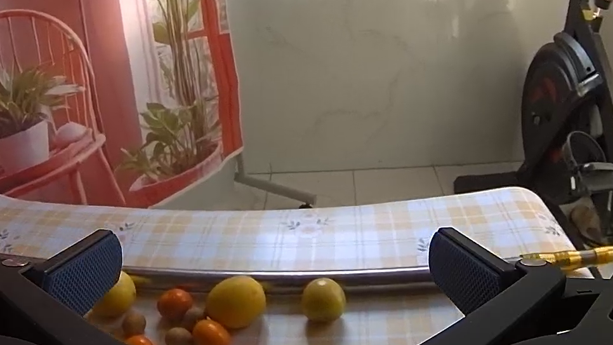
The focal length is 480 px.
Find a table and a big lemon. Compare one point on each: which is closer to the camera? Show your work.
Table: at (360, 224), depth ≈ 63.3 cm
Big lemon: at (235, 303), depth ≈ 46.1 cm
Depths: 46.1 < 63.3
Closer to the camera: big lemon
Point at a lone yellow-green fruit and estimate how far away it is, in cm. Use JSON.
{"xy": [322, 300], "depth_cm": 45.9}
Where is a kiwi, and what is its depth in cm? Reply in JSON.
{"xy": [135, 324], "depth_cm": 46.7}
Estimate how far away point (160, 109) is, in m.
1.238
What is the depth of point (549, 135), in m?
1.175
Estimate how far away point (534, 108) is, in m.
1.314
